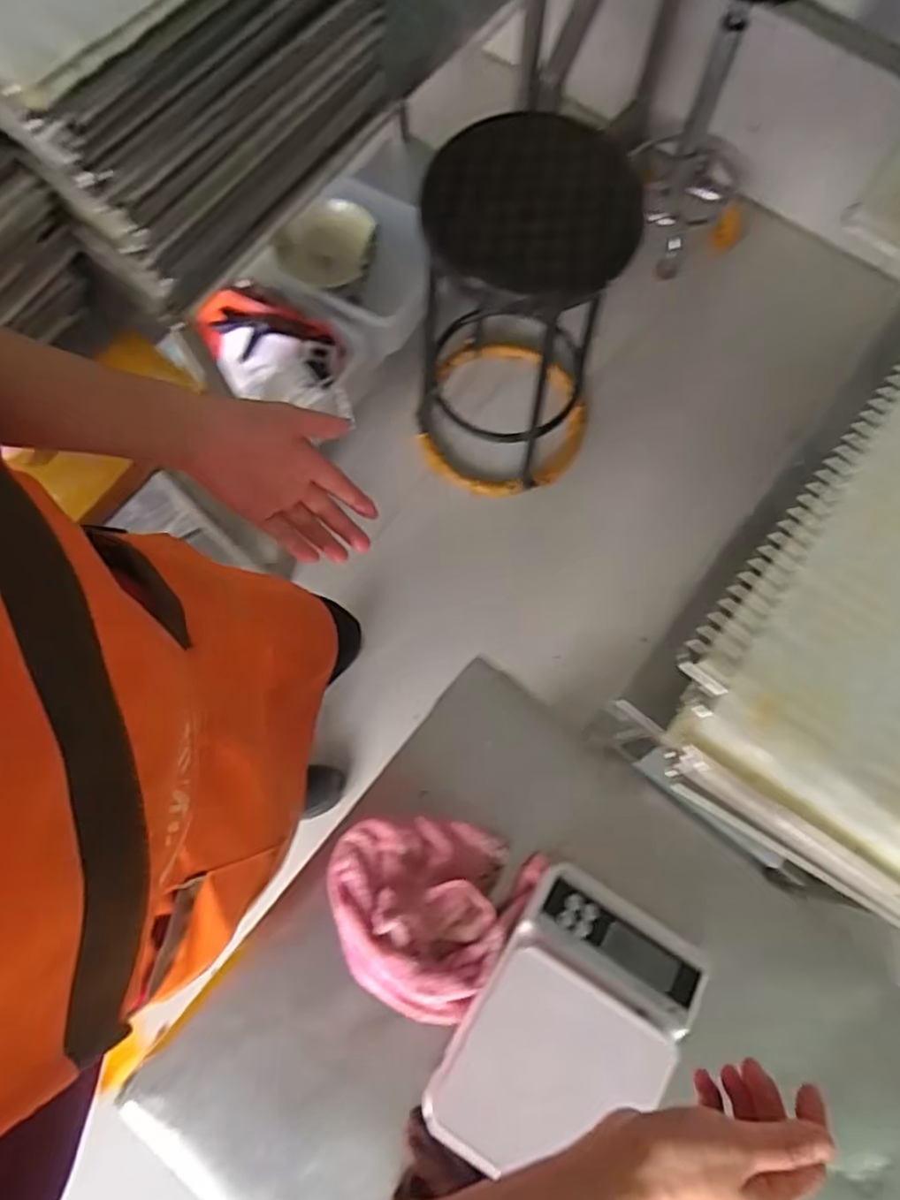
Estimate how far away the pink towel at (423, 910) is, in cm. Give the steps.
Edge pixels: (466, 823), (371, 996)
Real span ≈ 17.0 cm
Span in the image = √((466 - 371)² + (996 - 823)²) = 197 px
Focal length ≈ 680 px
Depth = focal length × real span / span in the image = 680 × 17.0 / 197 = 58.7 cm
